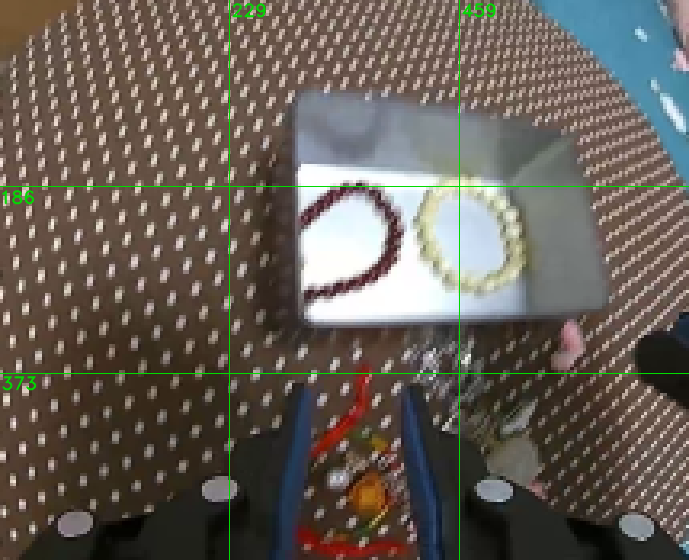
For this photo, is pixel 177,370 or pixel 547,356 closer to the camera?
Pixel 177,370
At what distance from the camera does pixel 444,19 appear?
30 cm
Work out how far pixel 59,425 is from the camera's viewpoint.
18 cm
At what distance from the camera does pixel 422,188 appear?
25 cm
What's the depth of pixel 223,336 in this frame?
21 cm
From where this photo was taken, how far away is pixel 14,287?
19 cm
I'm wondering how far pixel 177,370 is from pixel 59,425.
6 cm
